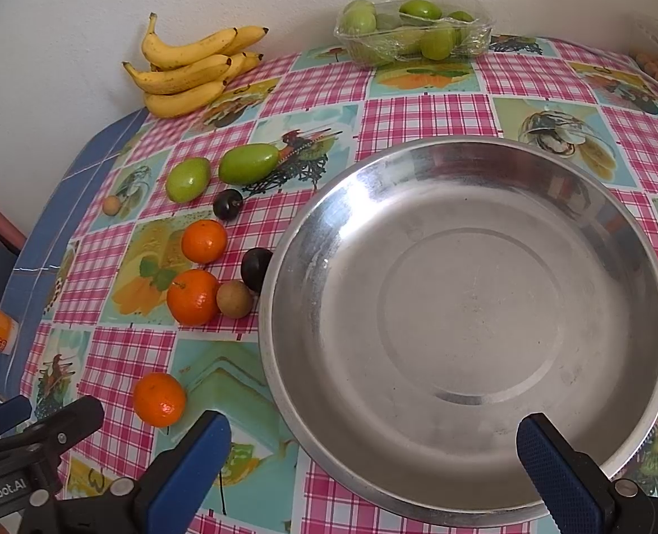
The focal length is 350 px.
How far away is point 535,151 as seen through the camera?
19.5 cm

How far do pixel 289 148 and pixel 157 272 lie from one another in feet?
0.553

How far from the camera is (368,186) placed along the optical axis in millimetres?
230

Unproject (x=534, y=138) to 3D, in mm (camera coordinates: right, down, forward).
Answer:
(170, -117, 243)

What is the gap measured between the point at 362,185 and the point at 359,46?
0.226 metres

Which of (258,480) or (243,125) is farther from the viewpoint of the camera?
(243,125)

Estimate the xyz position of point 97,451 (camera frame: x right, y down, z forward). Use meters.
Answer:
(-0.203, 0.143, 0.212)

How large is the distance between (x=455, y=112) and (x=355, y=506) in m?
0.320

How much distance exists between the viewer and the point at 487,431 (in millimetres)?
148

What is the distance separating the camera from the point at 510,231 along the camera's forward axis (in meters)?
0.204

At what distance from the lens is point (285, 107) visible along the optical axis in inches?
14.24

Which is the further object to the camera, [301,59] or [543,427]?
[301,59]

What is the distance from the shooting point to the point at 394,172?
0.755 feet

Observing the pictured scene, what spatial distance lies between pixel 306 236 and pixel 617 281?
199 millimetres

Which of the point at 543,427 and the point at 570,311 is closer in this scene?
the point at 543,427

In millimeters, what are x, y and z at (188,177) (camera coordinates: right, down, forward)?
(-139, -90, 314)

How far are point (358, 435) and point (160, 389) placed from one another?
12.8cm

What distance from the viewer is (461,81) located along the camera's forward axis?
30.6cm

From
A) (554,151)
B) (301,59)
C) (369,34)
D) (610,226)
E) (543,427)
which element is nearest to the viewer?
(543,427)

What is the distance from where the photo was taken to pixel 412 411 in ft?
0.545

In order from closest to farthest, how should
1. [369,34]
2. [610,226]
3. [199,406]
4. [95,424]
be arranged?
[95,424] < [610,226] < [199,406] < [369,34]

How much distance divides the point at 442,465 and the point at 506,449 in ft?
0.115

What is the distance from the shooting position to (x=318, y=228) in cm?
22.1
